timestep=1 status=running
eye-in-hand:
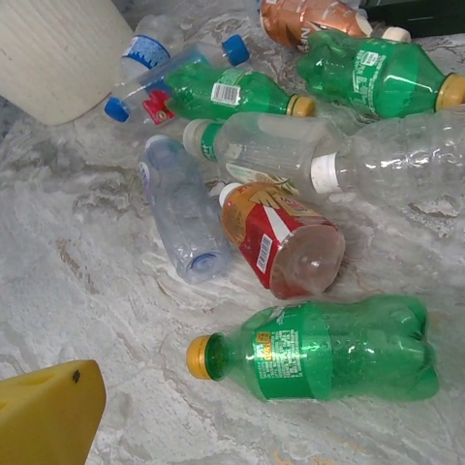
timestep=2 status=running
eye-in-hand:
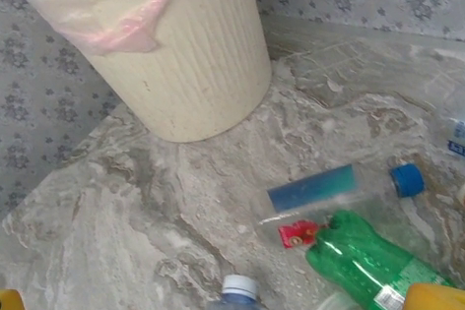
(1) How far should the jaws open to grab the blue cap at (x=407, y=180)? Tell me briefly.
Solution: Maybe 2.6 centimeters.
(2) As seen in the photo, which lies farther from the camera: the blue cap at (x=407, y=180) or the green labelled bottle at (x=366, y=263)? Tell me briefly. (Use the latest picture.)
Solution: Probably the blue cap.
